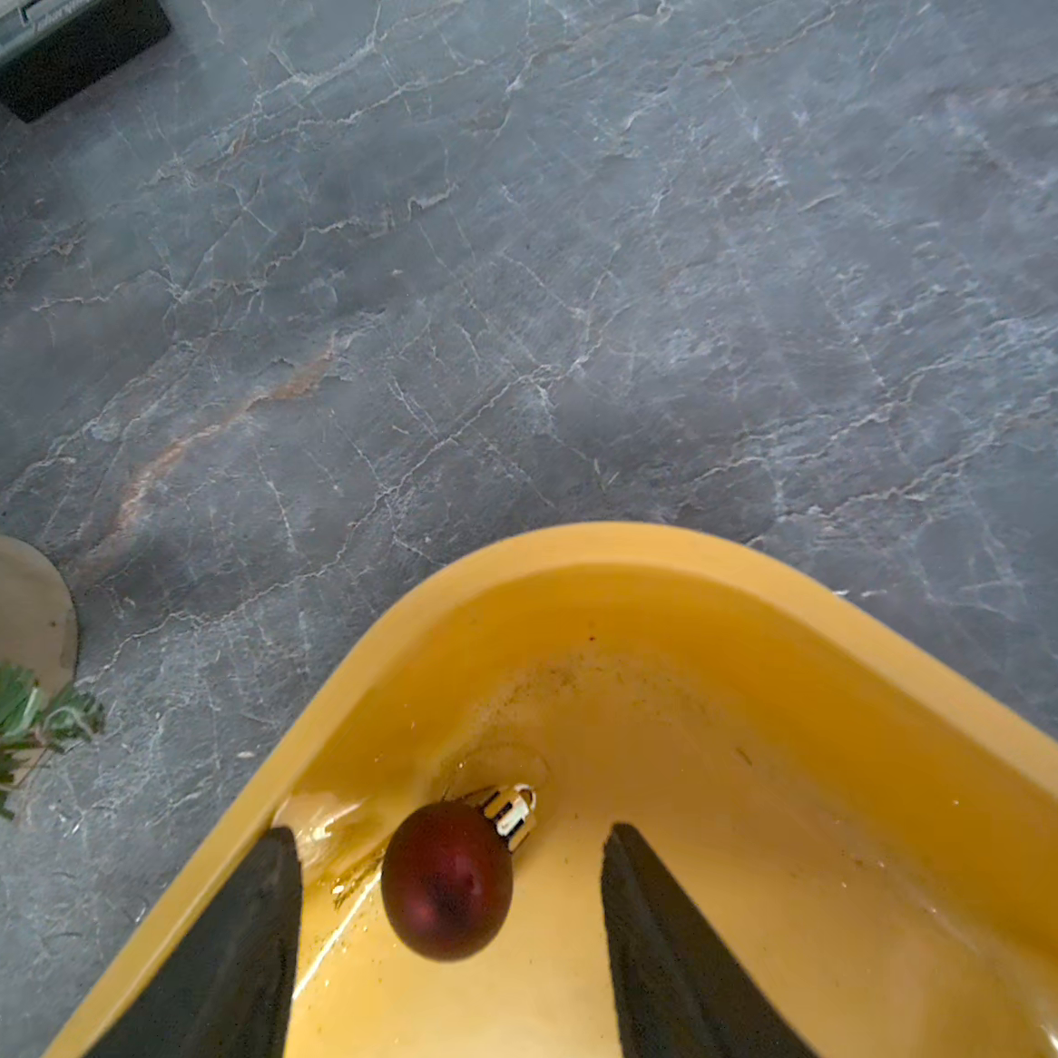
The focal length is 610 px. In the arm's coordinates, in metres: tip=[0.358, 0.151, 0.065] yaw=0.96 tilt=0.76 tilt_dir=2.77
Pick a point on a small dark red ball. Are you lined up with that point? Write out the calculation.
Small dark red ball: pixel (447, 886)
Spot straight below the gripper: (494, 835)
Offset right in the image ≈ -0.008 m
Offset up in the image ≈ -0.008 m
Image right, in the arm's axes = (cos(yaw), sin(yaw)) = (cos(0.96), sin(0.96)) = (0.574, 0.819)
Image up, in the arm's axes = (-sin(yaw), cos(yaw)) = (-0.819, 0.574)
Move = offset right × image right + offset up × image up = -0.008 × (0.574, 0.819) + (-0.008) × (-0.819, 0.574) = (0.002, -0.011) m
New position = tip + move = (0.358, 0.151) + (0.002, -0.011) = (0.360, 0.140) m
Length of the move = √(0.002² + (-0.011)²) = 0.011 m
Lined up (within 0.02 m)? 0.011 < 0.02, so yes
